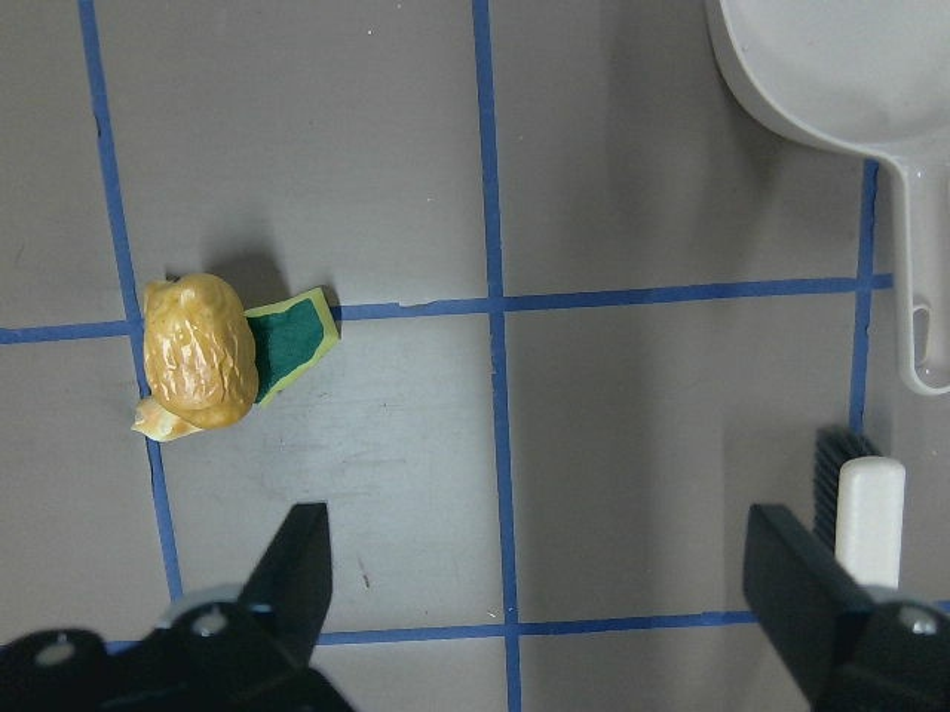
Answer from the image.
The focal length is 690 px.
Prompt: Work out how far left or right the dustpan @ (839, 74) is from the claw.
Response: right by 197 millimeters

Prompt: Work out how far the dustpan @ (839, 74) is from the camera's viewpoint.
Response: 423 millimeters

Prompt: The dustpan @ (839, 74): does the gripper go up or down in its camera picture to point straight at it?
Response: up

